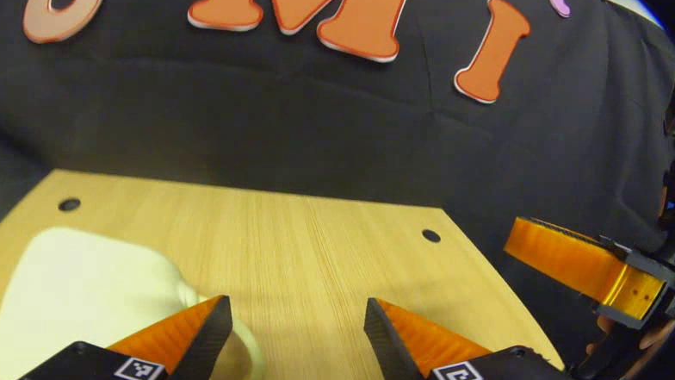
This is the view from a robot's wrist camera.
the wooden table at <312, 257>–the spot at pixel <356, 104> distance: 13.9 inches
depth to the wooden table at <312, 257>: 20.9 inches
sensor-to-spot at pixel <191, 101> distance: 16.8 inches
the spot at pixel <183, 121> observed depth: 17.7 inches
depth reading for the spot at pixel <356, 104>: 20.3 inches
